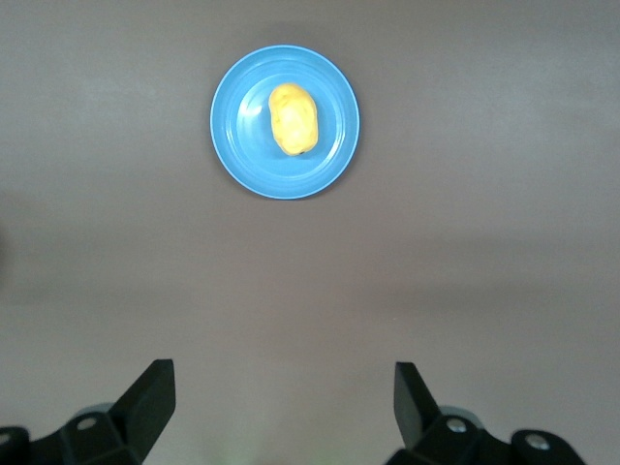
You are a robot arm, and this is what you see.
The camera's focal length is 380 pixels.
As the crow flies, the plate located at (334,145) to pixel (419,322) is 0.299 meters.
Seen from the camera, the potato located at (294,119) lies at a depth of 0.472 meters.
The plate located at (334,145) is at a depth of 0.515 meters.
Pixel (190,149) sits 0.528 meters from the camera.
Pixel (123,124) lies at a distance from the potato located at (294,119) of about 0.247 meters.
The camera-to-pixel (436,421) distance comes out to 0.109 meters.
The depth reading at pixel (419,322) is 0.581 meters.
